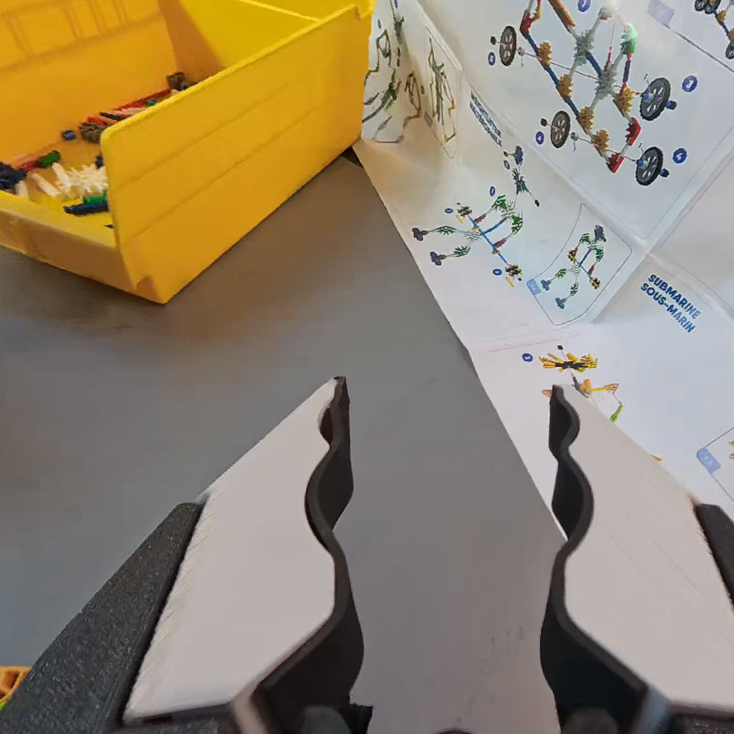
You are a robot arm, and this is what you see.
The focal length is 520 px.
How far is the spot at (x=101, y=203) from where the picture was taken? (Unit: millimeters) 404
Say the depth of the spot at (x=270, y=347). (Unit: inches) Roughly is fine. 13
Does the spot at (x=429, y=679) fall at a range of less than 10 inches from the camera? yes
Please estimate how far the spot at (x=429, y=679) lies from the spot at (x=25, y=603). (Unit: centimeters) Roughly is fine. 16
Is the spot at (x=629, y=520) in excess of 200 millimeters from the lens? no
